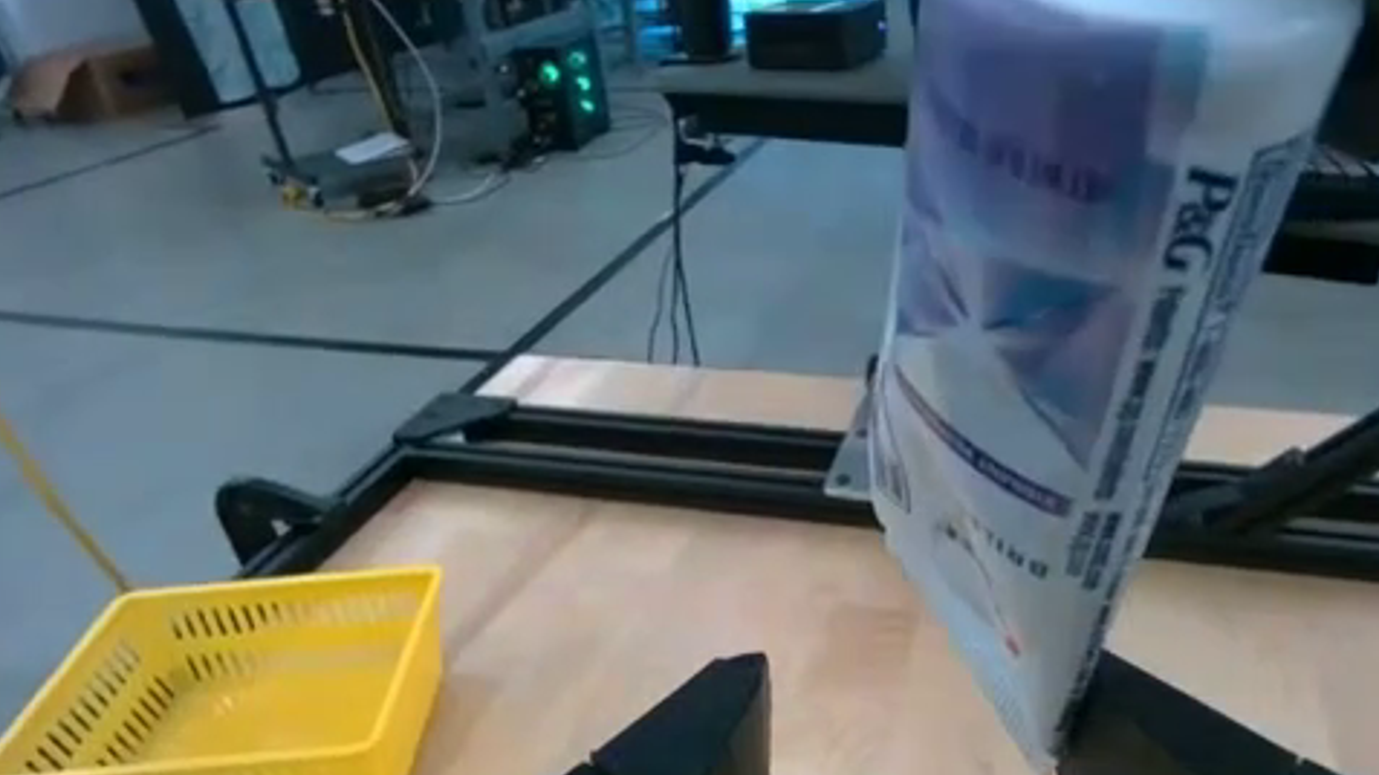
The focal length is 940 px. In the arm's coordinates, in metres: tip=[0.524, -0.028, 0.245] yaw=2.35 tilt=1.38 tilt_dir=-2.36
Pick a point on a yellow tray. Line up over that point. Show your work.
Yellow tray: pixel (226, 715)
Spot straight below the gripper: below the image
Error right in the image ≈ -0.296 m
Error up in the image ≈ 0.241 m
Image right, in the arm's axes = (cos(yaw), sin(yaw)) = (cos(2.35), sin(2.35)) = (-0.703, 0.711)
Image up, in the arm's axes = (-sin(yaw), cos(yaw)) = (-0.711, -0.703)
Move = error right × image right + error up × image up = -0.296 × (-0.703, 0.711) + 0.241 × (-0.711, -0.703) = (0.037, -0.380) m
Target = tip + move = (0.524, -0.028) + (0.037, -0.380) = (0.561, -0.408) m
Distance to move = √(0.037² + (-0.380)²) = 0.382 m
Lined up before the move (within 0.02 m)? 0.382 ≥ 0.02, so no
